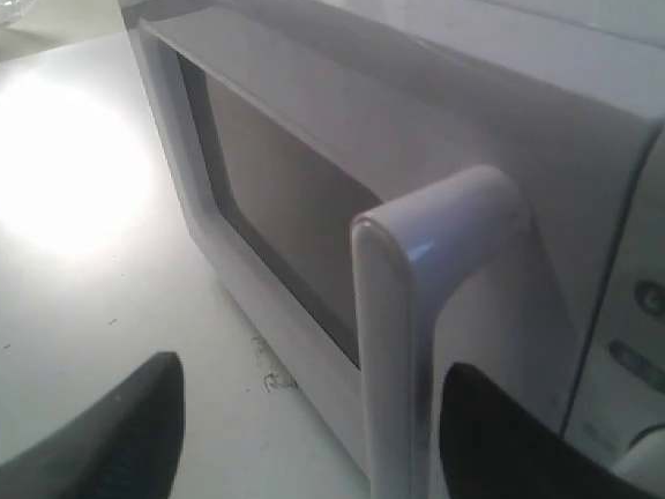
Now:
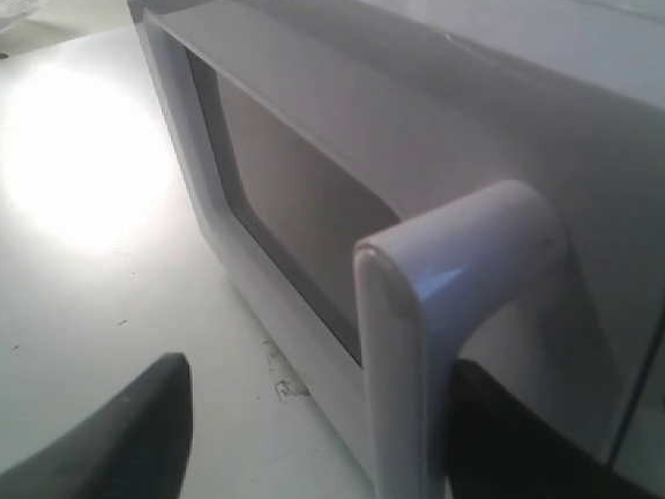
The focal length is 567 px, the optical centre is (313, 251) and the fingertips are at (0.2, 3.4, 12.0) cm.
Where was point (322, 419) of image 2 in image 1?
[307, 410]
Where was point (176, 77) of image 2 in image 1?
[167, 81]
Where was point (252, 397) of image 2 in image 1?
[241, 391]
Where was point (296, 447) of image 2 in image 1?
[283, 436]
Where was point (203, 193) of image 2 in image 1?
[193, 195]
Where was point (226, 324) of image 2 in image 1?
[215, 321]
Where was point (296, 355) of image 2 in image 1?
[284, 349]
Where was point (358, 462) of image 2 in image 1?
[346, 450]
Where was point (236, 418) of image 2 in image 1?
[226, 411]
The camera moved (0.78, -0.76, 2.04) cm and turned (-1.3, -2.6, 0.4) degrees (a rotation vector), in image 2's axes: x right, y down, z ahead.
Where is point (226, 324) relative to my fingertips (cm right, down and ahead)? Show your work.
Same point in image 1: (215, 321)
Lens distortion: small
Corrected for the turn = (215, 321) rotated by (1.3, 2.6, -0.4) degrees = (242, 308)
Disparity in x = 242 - 226 = 16 px
Pixels from centre = 242 - 313 = -71 px
Depth = (focal length · move right - pixels from centre · move ahead) / disparity = (567 · 0.78 - (-71) · 2.04) / 16 = (442.26 - (-144.84)) / 16 = 587.1 / 16 = 36.7 cm
Right of the camera = (x - centre x) · depth / focal length = (226 - 313) · 36.7 / 567 = -5.6 cm
Down from the camera = (y - centre y) · depth / focal length = (324 - 251) · 36.7 / 567 = 4.7 cm
From the fingertips = (right, down, depth) - fingertips = (-5.6, 4.7, 36.7) - (0.2, 3.4, 12.0) = (-5.8, 1.3, 24.7) cm
Would closing now pinch that exact spot? no
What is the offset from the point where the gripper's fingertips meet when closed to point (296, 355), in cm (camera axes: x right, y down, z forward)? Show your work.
Same point in image 1: (284, 349)
Lens distortion: small
Corrected for the turn = (284, 349) rotated by (1.3, 2.6, -0.4) degrees = (310, 336)
Disparity in y = 336 - 355 = -19 px
Pixels from centre = 336 - 251 = 85 px
Depth = (focal length · move down - pixels from centre · move ahead) / disparity = (567 · (-0.76) - 85 · 2.04) / (-19) = (-430.92 - 173.4) / (-19) = -604.32 / (-19) = 31.8 cm
Right of the camera = (x - centre x) · depth / focal length = (296 - 313) · 31.8 / 567 = -1.0 cm
Down from the camera = (y - centre y) · depth / focal length = (355 - 251) · 31.8 / 567 = 5.8 cm
From the fingertips = (right, down, depth) - fingertips = (-1.0, 5.8, 31.8) - (0.2, 3.4, 12.0) = (-1.2, 2.4, 19.8) cm
Would closing now pinch that exact spot? no
